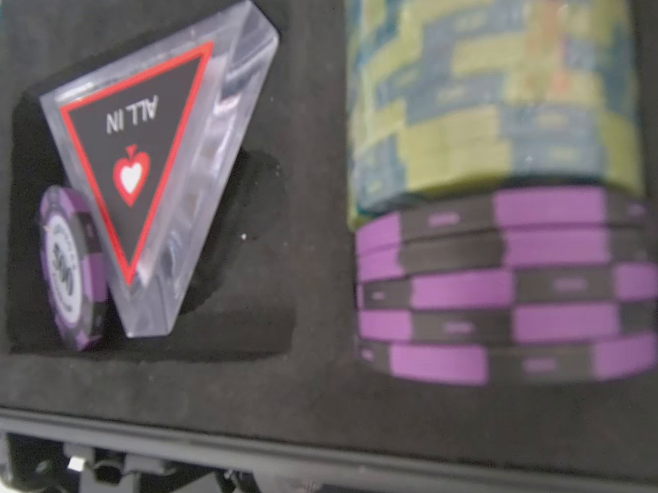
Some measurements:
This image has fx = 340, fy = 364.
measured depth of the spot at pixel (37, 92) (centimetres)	14.7
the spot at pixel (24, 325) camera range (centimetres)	13.5
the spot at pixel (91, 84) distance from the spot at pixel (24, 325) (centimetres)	8.6
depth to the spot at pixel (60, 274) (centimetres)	12.0
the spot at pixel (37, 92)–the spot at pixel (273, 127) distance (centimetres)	10.8
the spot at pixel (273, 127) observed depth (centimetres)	10.7
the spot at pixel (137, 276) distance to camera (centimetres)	11.5
